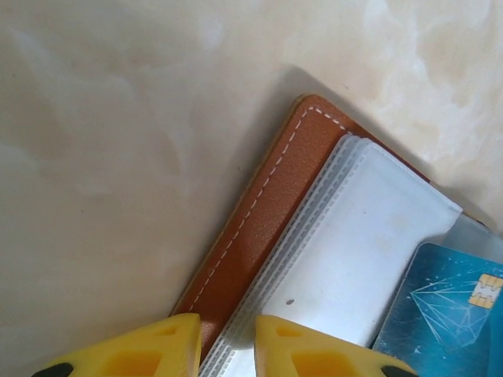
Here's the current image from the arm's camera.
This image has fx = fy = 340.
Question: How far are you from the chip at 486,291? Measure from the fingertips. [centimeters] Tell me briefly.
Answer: Something like 9.2 centimetres.

